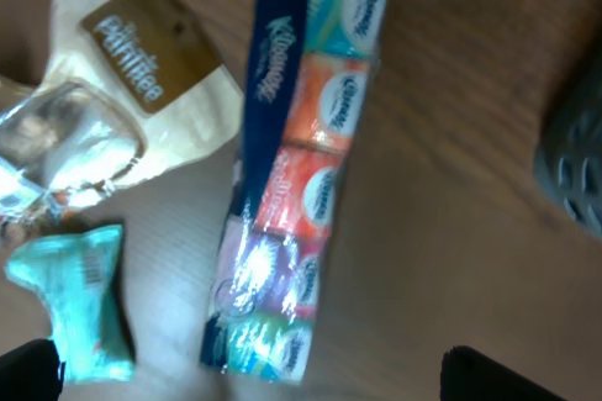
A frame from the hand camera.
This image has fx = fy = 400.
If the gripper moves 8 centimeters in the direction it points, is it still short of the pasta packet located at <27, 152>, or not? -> yes
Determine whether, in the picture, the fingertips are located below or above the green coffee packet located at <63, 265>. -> below
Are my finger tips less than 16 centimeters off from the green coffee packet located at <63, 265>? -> no
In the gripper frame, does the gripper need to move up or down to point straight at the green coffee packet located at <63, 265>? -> down
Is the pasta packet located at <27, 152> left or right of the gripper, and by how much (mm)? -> left 150
